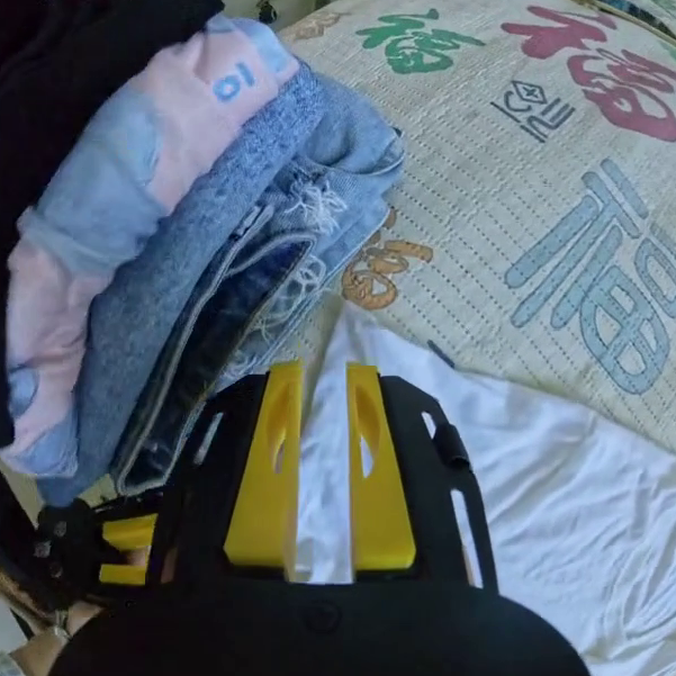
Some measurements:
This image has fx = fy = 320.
Camera-wise, the spot at pixel 333,568 or the spot at pixel 165,329, which is closer?
The spot at pixel 165,329
Depth of the spot at pixel 218,506 from the viewer?
Around 62mm
How far does the camera sit from the spot at pixel 216,277?
Around 111mm
How far does the camera sit from the spot at pixel 414,126?
Around 192mm
Distance of the spot at pixel 530,499 from the lens?
Around 155mm
For this image, determine the depth of the spot at pixel 53,345.
Around 82mm
Find the real distance, not the image one, between the spot at pixel 414,126 and the spot at pixel 165,329.
Around 204mm
